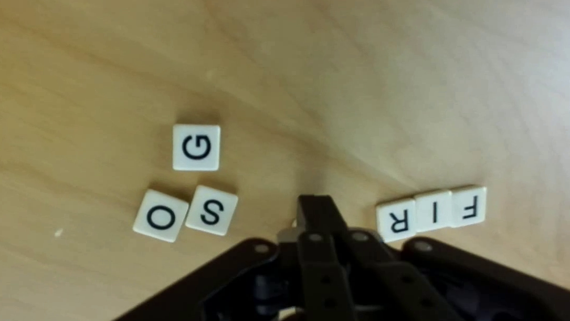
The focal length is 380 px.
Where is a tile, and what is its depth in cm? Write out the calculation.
Location: (158, 223)
Opposite edges: (139, 209), (181, 224)
Apparent size = √((181 − 139)² + (224 − 209)²) = 45 px
Physical size ≈ 1.8 cm
Depth = focal length × physical size ÷ apparent size = 380 × 1.8 ÷ 45 = 15.2 cm
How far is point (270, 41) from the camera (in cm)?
15.4
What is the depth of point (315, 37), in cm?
15.6
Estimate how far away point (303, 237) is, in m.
0.13
